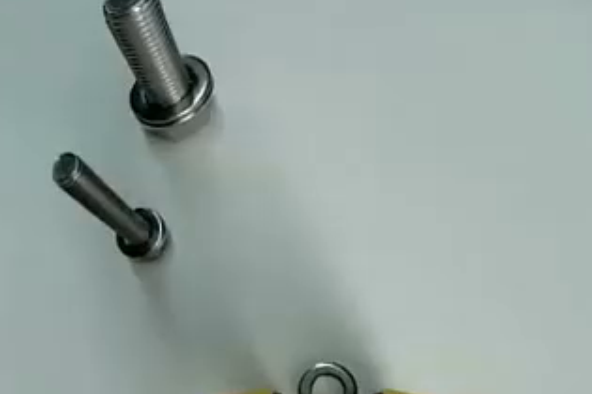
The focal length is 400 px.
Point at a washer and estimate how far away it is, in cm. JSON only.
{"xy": [327, 391], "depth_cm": 12.5}
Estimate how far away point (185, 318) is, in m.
0.14
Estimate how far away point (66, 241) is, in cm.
14.8
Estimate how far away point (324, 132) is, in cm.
16.1
